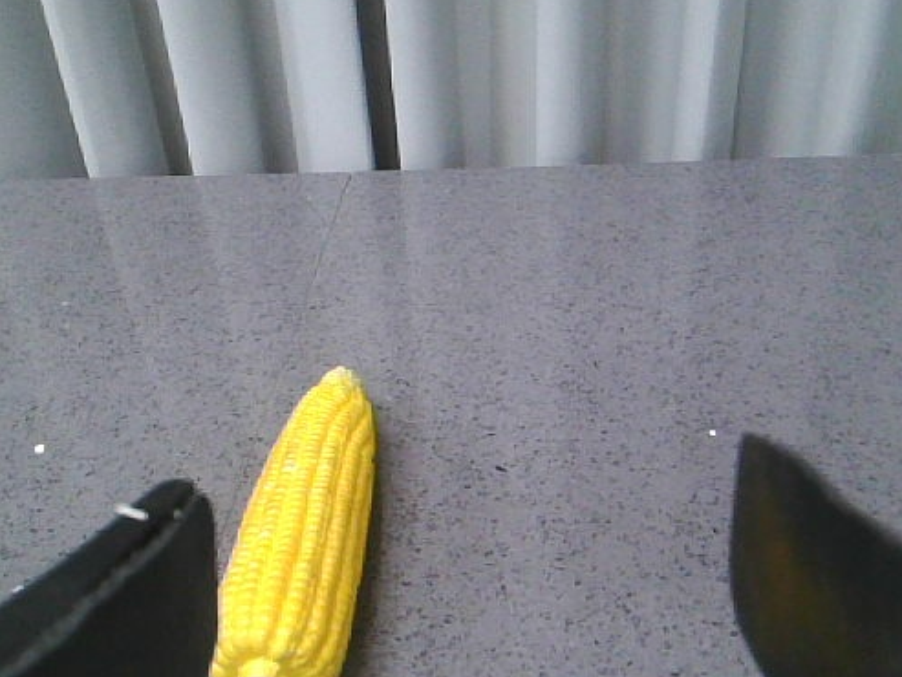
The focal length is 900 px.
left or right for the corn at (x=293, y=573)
left
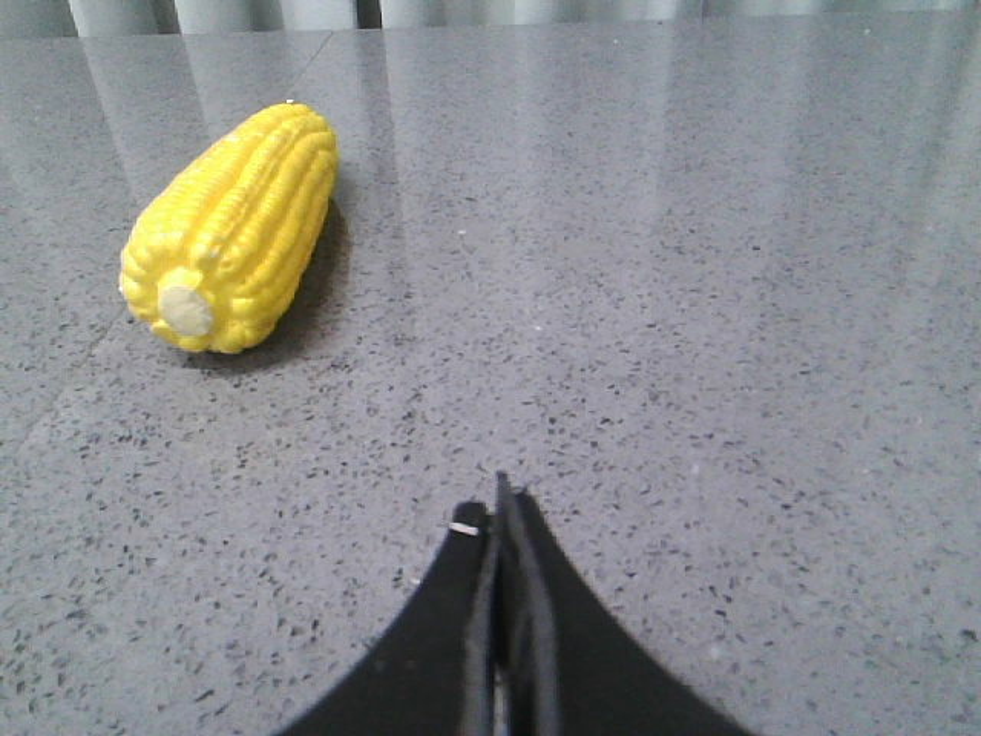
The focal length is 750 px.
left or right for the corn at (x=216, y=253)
left
